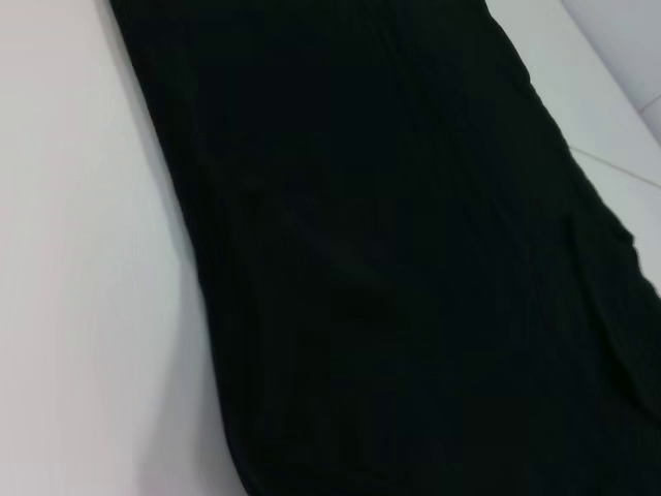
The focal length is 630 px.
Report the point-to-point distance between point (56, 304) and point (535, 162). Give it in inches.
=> about 18.0 inches
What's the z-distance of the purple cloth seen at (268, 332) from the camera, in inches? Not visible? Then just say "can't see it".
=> can't see it
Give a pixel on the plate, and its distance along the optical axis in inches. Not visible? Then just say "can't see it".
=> can't see it
